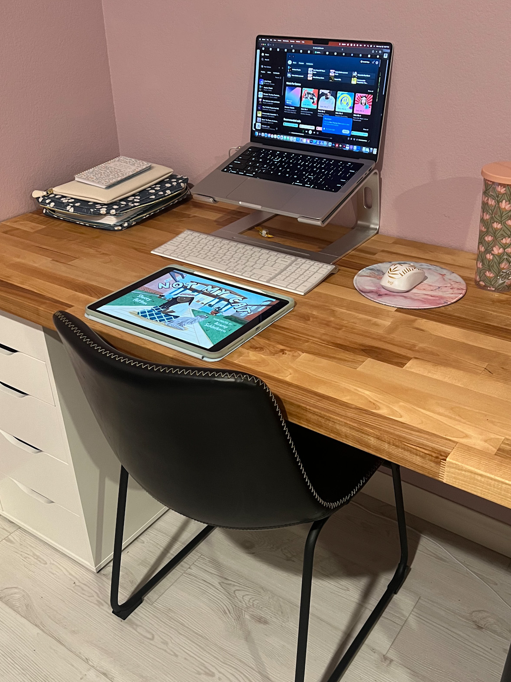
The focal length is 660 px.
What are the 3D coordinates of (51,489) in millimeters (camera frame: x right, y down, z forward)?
(-494, 359, 1609)

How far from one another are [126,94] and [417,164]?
2.81 feet

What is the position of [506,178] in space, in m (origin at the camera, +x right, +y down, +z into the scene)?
(0.43, -0.28, 1.14)

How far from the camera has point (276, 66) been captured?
4.88 ft

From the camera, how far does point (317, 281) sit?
129 centimetres

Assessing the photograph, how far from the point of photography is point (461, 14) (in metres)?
1.27

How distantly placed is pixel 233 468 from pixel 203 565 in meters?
0.75

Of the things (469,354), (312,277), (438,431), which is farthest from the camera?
(312,277)

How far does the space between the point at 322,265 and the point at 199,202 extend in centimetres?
58

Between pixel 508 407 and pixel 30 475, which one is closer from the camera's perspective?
pixel 508 407

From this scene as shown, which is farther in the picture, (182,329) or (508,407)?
(182,329)

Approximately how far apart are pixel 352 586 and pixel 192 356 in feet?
2.75

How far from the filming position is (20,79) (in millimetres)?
1609

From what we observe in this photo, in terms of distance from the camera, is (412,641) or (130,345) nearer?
(130,345)

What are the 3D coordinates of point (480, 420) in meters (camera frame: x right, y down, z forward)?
(0.31, 0.11, 0.91)

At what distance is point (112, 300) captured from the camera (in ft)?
4.04

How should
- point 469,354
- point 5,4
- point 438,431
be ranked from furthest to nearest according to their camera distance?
point 5,4 → point 469,354 → point 438,431

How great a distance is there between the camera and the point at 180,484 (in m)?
1.09

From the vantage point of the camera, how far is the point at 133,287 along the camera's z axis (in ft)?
4.21

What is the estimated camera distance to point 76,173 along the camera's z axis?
1.83 metres

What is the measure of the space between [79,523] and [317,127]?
3.54ft

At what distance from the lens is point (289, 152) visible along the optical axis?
59.9 inches

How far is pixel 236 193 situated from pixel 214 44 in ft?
1.36
